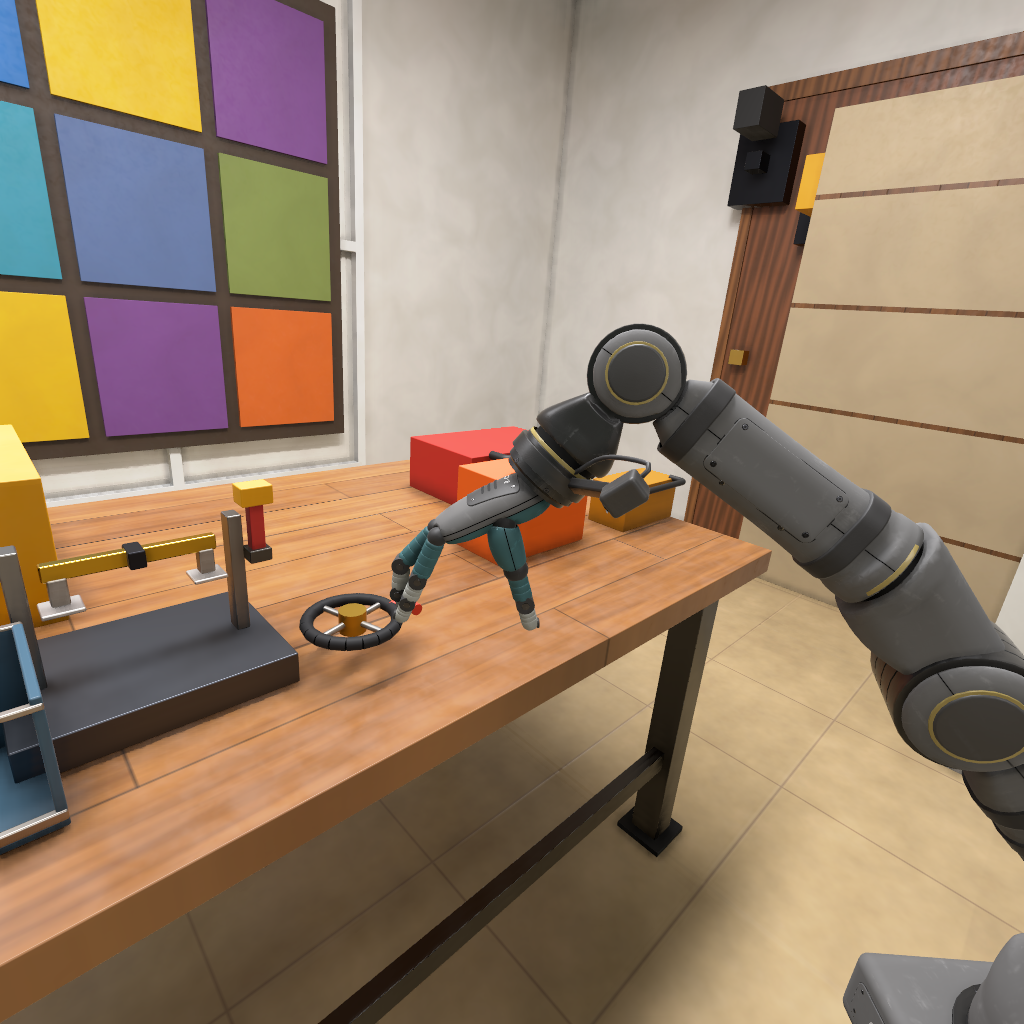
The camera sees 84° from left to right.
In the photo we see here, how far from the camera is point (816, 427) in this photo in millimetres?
2665

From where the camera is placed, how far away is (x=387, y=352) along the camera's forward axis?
3.469 metres

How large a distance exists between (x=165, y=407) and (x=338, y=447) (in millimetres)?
951

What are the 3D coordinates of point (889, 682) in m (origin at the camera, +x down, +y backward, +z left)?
(0.119, -0.394, -0.264)

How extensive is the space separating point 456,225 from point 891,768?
138.08 inches

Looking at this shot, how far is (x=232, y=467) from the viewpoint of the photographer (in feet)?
9.725

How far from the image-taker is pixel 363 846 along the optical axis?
133.8 centimetres

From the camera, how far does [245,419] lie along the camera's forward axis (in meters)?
2.850

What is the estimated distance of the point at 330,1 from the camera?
2661mm

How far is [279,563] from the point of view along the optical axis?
0.972m

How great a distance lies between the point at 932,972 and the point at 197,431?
9.946ft

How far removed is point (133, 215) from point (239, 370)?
724 mm

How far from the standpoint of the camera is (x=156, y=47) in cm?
221.4

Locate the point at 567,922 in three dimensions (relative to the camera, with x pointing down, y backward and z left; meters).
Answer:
(0.878, -1.206, -0.119)

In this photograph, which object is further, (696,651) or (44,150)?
(44,150)

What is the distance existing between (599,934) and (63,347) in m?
2.759

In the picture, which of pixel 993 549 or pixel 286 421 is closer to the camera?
pixel 993 549

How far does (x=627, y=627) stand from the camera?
33.76 inches

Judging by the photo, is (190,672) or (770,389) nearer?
(190,672)

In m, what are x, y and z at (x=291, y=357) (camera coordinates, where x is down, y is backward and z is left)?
(-0.800, -2.920, 1.142)

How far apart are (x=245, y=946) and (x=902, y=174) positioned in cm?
326.7

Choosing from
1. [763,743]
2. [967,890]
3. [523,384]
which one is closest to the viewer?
[967,890]

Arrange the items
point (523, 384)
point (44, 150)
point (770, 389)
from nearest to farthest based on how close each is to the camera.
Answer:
point (44, 150) → point (770, 389) → point (523, 384)
